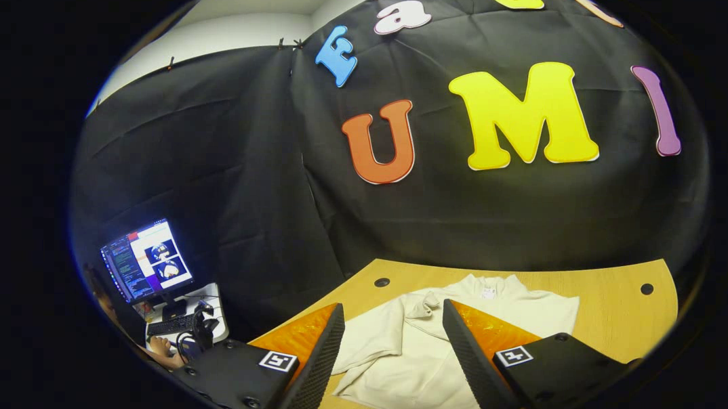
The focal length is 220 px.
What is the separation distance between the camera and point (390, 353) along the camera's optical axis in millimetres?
362

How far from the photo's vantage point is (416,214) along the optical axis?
2.404ft

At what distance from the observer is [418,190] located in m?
0.70

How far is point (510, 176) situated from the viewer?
18.75 inches

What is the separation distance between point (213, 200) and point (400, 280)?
0.89 meters

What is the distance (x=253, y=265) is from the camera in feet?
3.02

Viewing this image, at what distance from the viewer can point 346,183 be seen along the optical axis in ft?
3.02

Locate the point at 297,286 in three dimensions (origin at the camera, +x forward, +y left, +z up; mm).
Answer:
(1005, 349, -471)

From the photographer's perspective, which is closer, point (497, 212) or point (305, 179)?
point (497, 212)

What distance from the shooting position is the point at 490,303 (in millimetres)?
418

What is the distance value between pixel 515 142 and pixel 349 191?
67.1 centimetres

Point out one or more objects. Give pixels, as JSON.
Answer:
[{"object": "monitor", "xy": [146, 259]}]

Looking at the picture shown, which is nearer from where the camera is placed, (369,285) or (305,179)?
(369,285)

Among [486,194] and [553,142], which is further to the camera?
[486,194]

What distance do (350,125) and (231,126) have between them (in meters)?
0.58

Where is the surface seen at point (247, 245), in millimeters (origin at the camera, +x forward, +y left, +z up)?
(905, 557, -213)

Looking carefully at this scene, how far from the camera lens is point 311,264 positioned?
1034 mm

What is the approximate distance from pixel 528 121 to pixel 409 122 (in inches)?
14.62
